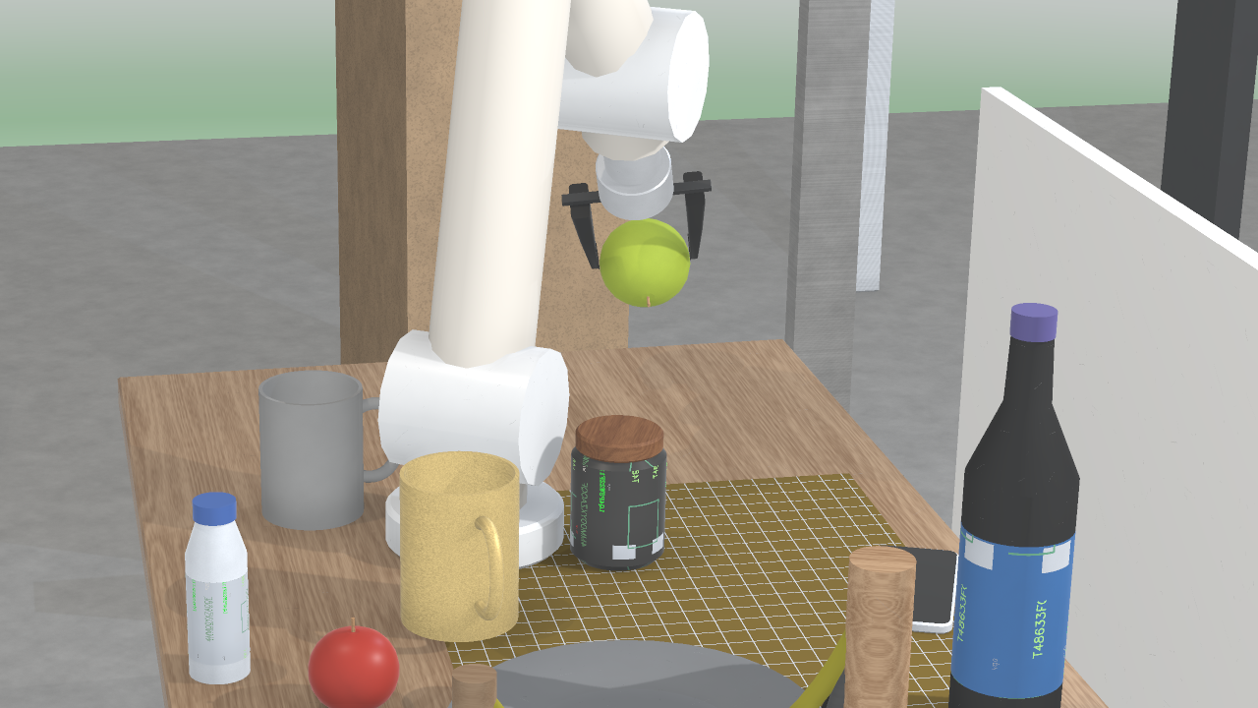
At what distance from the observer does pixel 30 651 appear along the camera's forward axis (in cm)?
365.2

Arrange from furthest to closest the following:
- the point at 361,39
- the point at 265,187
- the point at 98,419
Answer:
1. the point at 265,187
2. the point at 98,419
3. the point at 361,39

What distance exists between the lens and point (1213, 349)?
2.079m

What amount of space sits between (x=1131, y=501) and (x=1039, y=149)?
14.00 inches

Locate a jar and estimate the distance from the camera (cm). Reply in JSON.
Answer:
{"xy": [618, 493], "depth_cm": 200.6}

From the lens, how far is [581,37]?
209.0 cm

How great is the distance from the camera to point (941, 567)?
203.2cm

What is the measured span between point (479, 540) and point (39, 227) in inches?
152.89

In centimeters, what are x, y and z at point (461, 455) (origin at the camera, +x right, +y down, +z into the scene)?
(-12.5, 7.6, 195.0)

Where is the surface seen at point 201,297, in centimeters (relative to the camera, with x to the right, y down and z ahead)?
(-83.9, -11.1, 515.1)

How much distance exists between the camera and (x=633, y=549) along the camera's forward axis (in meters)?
2.023

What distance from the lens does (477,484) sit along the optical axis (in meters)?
1.956

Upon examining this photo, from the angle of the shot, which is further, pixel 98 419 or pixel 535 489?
pixel 98 419

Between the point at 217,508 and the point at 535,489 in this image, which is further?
the point at 535,489

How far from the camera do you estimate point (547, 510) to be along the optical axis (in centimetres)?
205.4

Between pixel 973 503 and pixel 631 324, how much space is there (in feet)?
10.947

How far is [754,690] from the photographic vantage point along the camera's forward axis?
181.9cm

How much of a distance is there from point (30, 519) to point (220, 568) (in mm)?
2377
